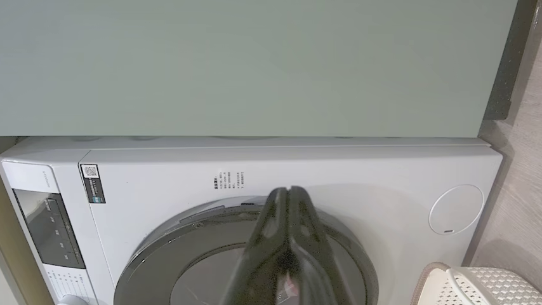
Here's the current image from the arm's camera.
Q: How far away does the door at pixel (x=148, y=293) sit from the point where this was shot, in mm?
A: Depth: 556 millimetres.
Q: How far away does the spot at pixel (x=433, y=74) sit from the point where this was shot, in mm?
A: Depth: 491 millimetres.
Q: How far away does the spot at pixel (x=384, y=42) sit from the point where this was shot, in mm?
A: Depth: 467 millimetres.
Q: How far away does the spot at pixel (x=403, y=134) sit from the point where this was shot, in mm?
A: Depth: 524 millimetres.
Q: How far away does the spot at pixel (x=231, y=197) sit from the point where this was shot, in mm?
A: Depth: 529 millimetres.
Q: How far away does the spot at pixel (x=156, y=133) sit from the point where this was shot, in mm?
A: Depth: 488 millimetres.
